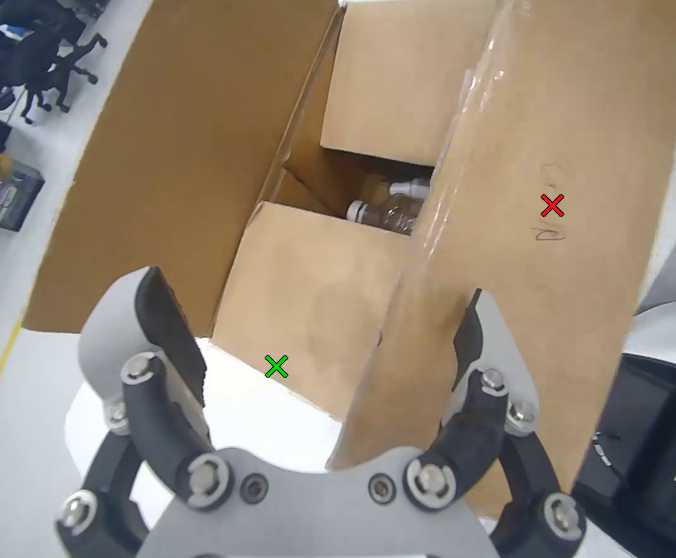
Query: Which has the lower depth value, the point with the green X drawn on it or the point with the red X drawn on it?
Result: point with the red X drawn on it
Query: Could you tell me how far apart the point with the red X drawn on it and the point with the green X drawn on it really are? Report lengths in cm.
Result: 18.9
